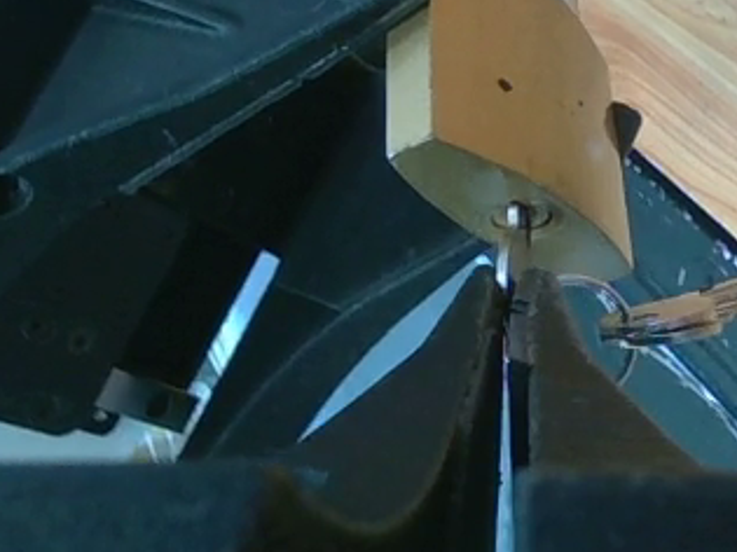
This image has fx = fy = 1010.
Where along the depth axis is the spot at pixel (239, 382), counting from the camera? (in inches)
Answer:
It's roughly 9 in from the lens.
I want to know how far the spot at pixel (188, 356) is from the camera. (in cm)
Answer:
About 24 cm from the camera.
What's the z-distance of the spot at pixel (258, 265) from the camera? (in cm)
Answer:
Maybe 24 cm.
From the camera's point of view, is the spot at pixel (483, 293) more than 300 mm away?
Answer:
no
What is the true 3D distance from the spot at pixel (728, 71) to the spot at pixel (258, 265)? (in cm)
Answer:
About 23 cm.
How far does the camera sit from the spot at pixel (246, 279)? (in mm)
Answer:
The camera is 243 mm from the spot at pixel (246, 279).
